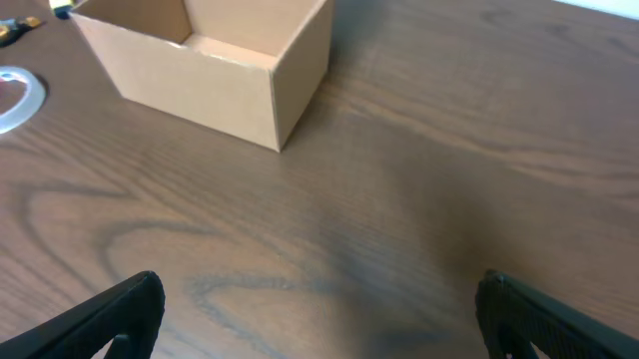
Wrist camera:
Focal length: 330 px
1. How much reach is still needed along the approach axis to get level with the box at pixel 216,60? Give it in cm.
19.2 centimetres.
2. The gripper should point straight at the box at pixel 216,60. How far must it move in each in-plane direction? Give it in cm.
Left: 7.9 centimetres / up: 5.1 centimetres.
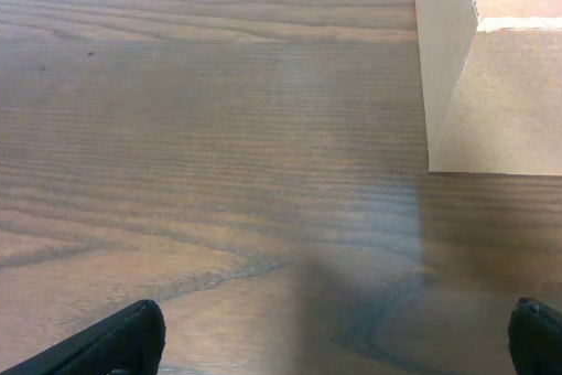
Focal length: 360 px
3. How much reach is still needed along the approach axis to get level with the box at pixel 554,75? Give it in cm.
8.4 centimetres.
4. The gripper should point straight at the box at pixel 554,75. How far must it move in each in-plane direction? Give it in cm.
Right: 9.2 centimetres / up: 5.6 centimetres.
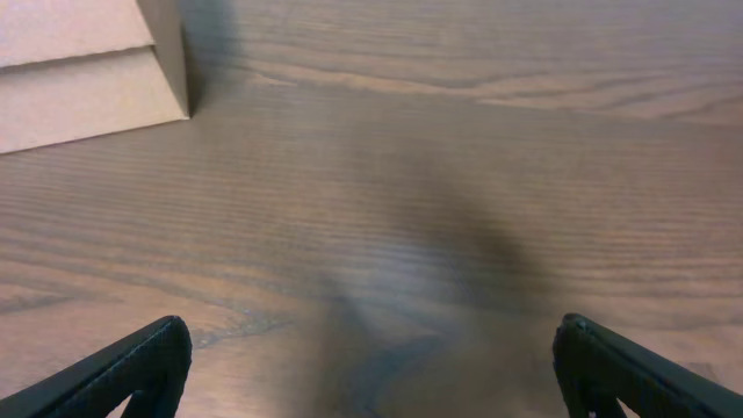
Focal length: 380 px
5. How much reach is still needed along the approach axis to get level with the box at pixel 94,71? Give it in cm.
16.1 centimetres.
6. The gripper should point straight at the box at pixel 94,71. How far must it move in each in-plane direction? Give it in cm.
Left: 16.3 centimetres / up: 5.3 centimetres.
